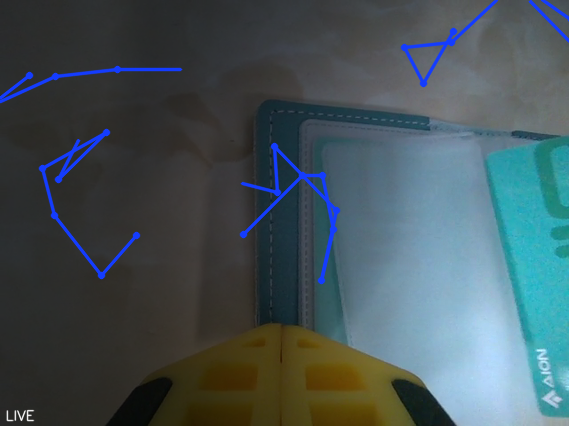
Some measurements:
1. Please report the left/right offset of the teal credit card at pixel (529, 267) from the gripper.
Probably 8 cm right.
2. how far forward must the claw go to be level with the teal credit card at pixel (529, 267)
It's 2 cm.
